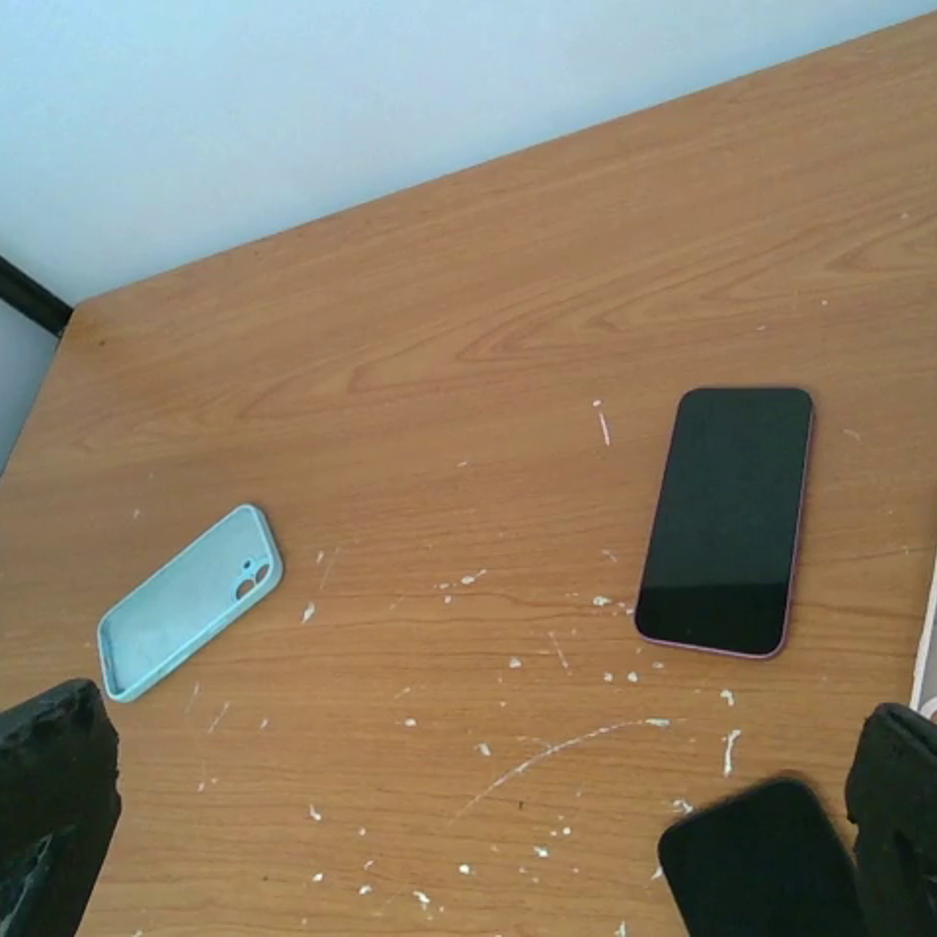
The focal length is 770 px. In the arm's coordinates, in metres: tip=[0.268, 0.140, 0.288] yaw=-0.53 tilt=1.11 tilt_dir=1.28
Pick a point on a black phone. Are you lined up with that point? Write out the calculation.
Black phone: pixel (717, 580)
Where the gripper would land if it went straight down: (791, 882)
Gap right in the picture ≈ -0.006 m
Gap up in the picture ≈ 0.129 m
Picture right, in the arm's axes = (cos(yaw), sin(yaw)) = (cos(-0.53), sin(-0.53)) = (0.863, -0.506)
Picture up, in the arm's axes = (-sin(yaw), cos(yaw)) = (0.506, 0.863)
Move = gap right × picture right + gap up × picture up = -0.006 × (0.863, -0.506) + 0.129 × (0.506, 0.863) = (0.060, 0.114) m
Target = tip + move = (0.268, 0.140) + (0.060, 0.114) = (0.328, 0.254) m
Distance to move = √(0.060² + 0.114²) = 0.129 m
Lined up (within 0.02 m)? 0.129 ≥ 0.02, so no
